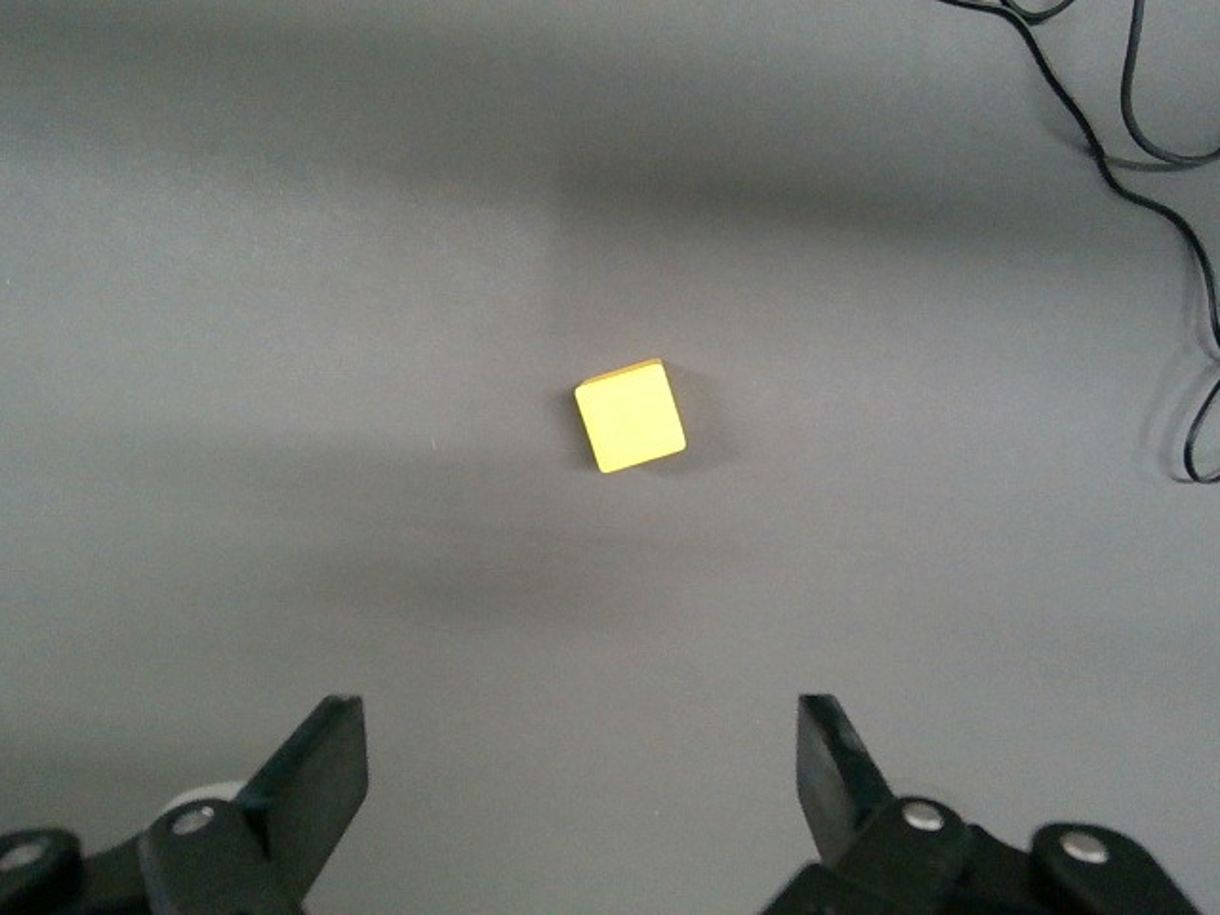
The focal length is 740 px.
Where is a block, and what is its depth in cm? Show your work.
Pixel: (630, 410)
Endpoints: (616, 370), (645, 462)
Apparent size = sqrt((645 - 616)^2 + (462 - 370)^2) = 96 px
Physical size ≈ 5.3 cm
Distance = focal length * physical size / apparent size = 740 * 5.3 / 96 = 40.9 cm
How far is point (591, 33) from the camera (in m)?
0.414
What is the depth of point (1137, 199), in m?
0.414
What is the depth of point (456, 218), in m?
0.436
